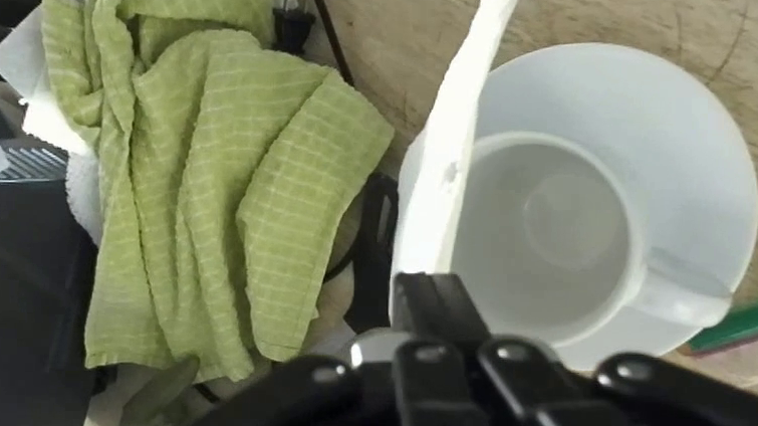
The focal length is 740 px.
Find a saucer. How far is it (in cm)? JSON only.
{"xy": [599, 94], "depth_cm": 37.8}
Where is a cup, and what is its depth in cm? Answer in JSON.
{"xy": [555, 257], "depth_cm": 39.1}
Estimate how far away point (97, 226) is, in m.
0.482
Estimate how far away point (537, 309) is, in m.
0.337
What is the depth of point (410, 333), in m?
0.144
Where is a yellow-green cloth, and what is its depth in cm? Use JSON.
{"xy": [234, 135], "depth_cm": 46.2}
